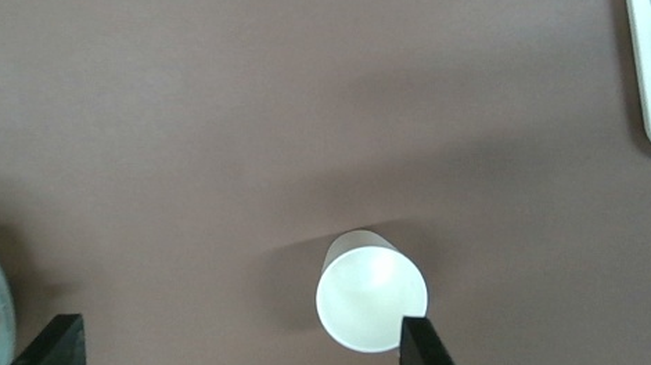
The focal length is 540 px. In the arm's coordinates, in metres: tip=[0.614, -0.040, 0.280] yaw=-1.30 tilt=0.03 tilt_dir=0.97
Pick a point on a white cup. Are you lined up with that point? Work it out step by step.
White cup: at (371, 288)
Going straight down, the gripper lands at: (270, 193)
Gap right in the image ≈ 0.084 m
Gap up in the image ≈ -0.082 m
Image right, in the arm's axes = (cos(yaw), sin(yaw)) = (cos(-1.30), sin(-1.30)) = (0.267, -0.964)
Image up, in the arm's axes = (-sin(yaw), cos(yaw)) = (0.964, 0.267)
Move = gap right × image right + gap up × image up = 0.084 × (0.267, -0.964) + (-0.082) × (0.964, 0.267) = (-0.057, -0.103) m
New position = tip + move = (0.614, -0.040) + (-0.057, -0.103) = (0.557, -0.143) m
Length of the move = √((-0.057)² + (-0.103)²) = 0.118 m
Lined up (within 0.02 m)? 0.118 ≥ 0.02, so no
